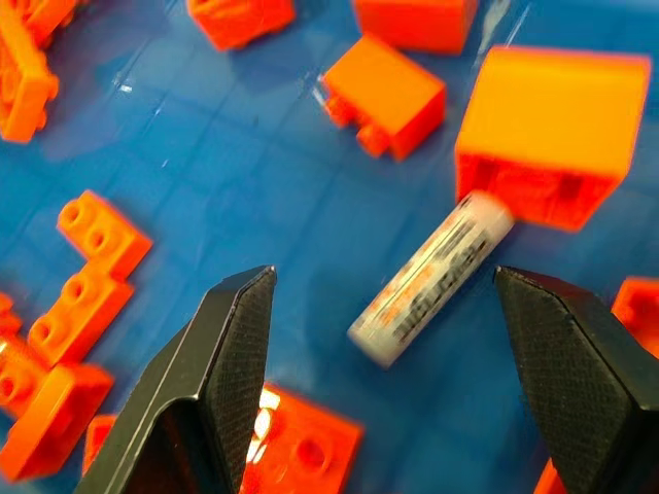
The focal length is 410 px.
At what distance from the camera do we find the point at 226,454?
65 mm

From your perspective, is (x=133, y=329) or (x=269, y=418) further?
(x=133, y=329)

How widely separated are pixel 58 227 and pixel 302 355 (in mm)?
112

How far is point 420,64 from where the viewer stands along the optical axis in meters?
0.131

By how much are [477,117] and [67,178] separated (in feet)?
0.508

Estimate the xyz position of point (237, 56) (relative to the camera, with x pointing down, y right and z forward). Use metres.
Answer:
(-0.074, -0.034, 0.156)

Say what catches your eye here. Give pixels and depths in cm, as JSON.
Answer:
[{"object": "large orange brick", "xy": [546, 128], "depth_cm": 8.8}]

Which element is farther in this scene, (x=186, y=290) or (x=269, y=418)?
(x=186, y=290)

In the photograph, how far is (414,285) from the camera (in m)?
0.103

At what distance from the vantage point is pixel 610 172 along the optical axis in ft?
0.268

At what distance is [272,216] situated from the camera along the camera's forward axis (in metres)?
0.132

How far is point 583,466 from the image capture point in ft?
0.214

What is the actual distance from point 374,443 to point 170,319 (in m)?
0.073

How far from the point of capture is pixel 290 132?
0.139 meters

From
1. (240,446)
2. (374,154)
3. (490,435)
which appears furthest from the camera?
(374,154)

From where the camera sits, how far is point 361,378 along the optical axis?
0.356 feet

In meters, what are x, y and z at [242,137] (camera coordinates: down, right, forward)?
(-0.039, -0.029, 0.144)

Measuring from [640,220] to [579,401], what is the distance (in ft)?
0.196
